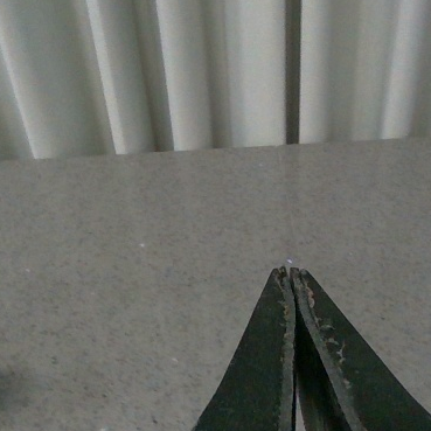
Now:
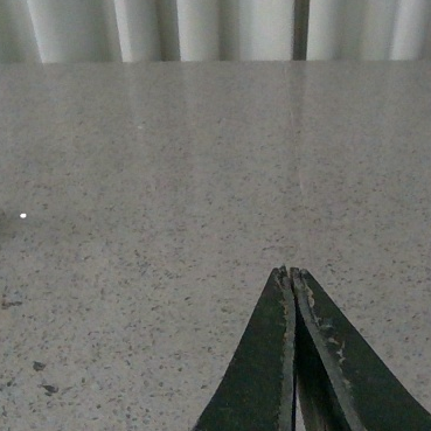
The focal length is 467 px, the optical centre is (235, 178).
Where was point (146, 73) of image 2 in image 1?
[141, 168]
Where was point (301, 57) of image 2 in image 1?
[294, 140]
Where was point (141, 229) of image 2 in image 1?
[156, 386]
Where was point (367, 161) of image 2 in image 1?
[372, 279]
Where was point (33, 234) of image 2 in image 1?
[45, 399]
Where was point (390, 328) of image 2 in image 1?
out of view
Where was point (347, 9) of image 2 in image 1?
[337, 93]
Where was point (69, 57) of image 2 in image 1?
[61, 150]
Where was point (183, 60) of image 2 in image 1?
[177, 149]
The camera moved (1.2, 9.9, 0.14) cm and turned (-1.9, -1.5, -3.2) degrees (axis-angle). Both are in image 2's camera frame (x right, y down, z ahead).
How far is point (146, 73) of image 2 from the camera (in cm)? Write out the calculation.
In image 1: (141, 168)
Lens distortion: small
Without the rotation = (141, 168) rotated by (1.9, 1.5, 3.2) degrees = (155, 148)
Parallax in y = 148 − 73 = 75 px
Pixels from centre = 148 − 178 = -30 px
Depth = (focal length × move down − pixels from centre × move ahead) ÷ parallax = (467 × 9.9 − (-30) × 0.14) ÷ 75 = (4623.3 − (-4.2)) ÷ 75 = 4627.5 ÷ 75 = 61.7 cm
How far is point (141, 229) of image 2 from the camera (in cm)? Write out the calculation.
In image 1: (156, 386)
Lens distortion: small
Without the rotation = (156, 386) rotated by (1.9, 1.5, 3.2) degrees = (159, 363)
Parallax in y = 363 − 229 = 134 px
Pixels from centre = 363 − 178 = 185 px
Depth = (focal length × move down − pixels from centre × move ahead) ÷ parallax = (467 × 9.9 − 185 × 0.14) ÷ 134 = (4623.3 − 25.9) ÷ 134 = 4597.4 ÷ 134 = 34.3 cm
